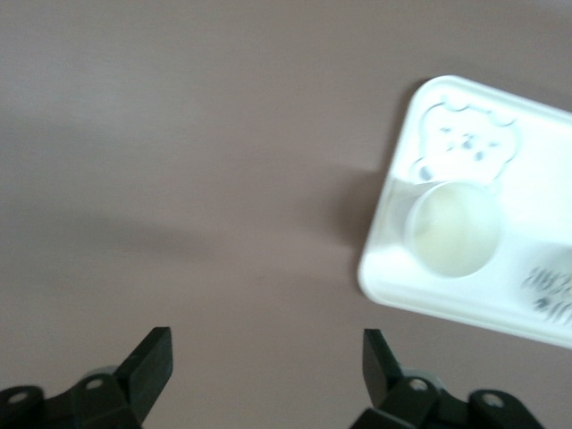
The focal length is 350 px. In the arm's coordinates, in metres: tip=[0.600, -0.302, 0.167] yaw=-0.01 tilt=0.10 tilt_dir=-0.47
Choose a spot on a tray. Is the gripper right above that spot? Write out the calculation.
Tray: pixel (536, 151)
Going straight down, the gripper lands at: (263, 260)
Offset right in the picture ~ 0.268 m
Offset up in the picture ~ 0.099 m
Picture right, in the arm's axes = (cos(yaw), sin(yaw)) = (cos(-0.01), sin(-0.01)) = (1.000, -0.010)
Picture up, in the arm's axes = (-sin(yaw), cos(yaw)) = (0.010, 1.000)
Move = offset right * picture right + offset up * picture up = 0.268 * (1.000, -0.010) + 0.099 * (0.010, 1.000) = (0.269, 0.096) m
Target = tip + move = (0.600, -0.302) + (0.269, 0.096) = (0.869, -0.206) m
Length of the move = sqrt(0.269**2 + 0.096**2) = 0.286 m
Lined up (within 0.02 m)? 0.286 >= 0.02, so no
